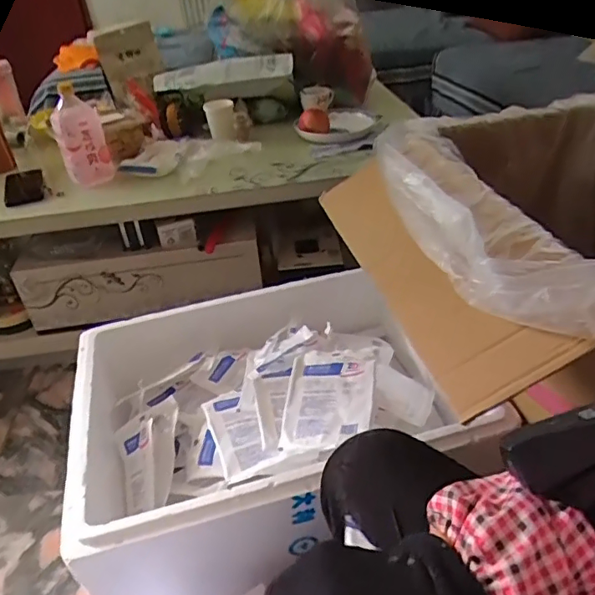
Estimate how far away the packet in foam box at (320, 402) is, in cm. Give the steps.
Edge pixels: (322, 351), (322, 451)
Real span ~ 14.8 cm
Span in pixels = 451 - 351 = 100 px
Focal length ~ 540 px
Depth = focal length * real span / span in pixels = 540 * 14.8 / 100 = 79.9 cm
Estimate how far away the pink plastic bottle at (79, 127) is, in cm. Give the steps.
Edge pixels: (62, 82), (96, 185)
Real span ~ 23.4 cm
Span in pixels = sqrt((96 - 62)**2 + (185 - 82)**2) = 108 px
Depth = focal length * real span / span in pixels = 540 * 23.4 / 108 = 117.0 cm
